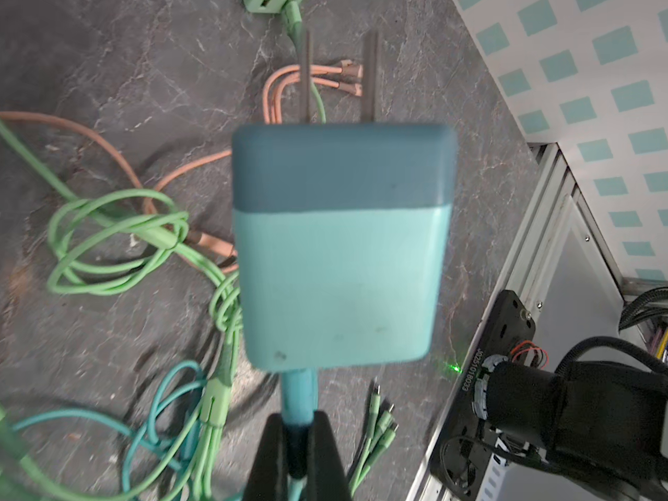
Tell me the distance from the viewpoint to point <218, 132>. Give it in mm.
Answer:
Roughly 219 mm.
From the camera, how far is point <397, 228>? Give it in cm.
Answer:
Roughly 6.2 cm.
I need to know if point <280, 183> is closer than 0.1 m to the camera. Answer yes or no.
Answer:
Yes.
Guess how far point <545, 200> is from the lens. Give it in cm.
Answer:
Roughly 47.4 cm.
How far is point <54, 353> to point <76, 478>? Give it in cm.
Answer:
Roughly 6.3 cm.
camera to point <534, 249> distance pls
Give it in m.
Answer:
Roughly 0.456 m.
